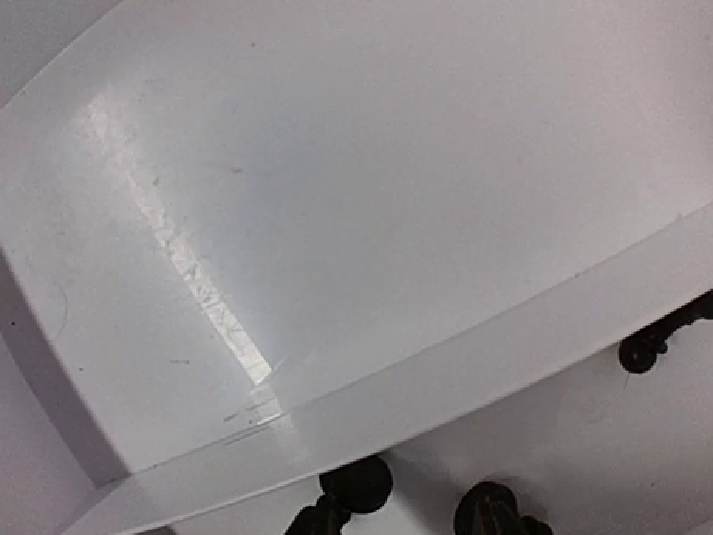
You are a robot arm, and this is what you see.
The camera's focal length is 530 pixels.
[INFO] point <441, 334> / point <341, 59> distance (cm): 5.7
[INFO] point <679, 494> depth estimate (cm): 10.3
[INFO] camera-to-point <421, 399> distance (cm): 8.6
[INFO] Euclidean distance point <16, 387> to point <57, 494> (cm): 3.1
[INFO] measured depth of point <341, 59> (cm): 9.6
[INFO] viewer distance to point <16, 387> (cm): 12.2
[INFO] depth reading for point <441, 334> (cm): 10.4
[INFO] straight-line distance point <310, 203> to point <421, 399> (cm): 4.3
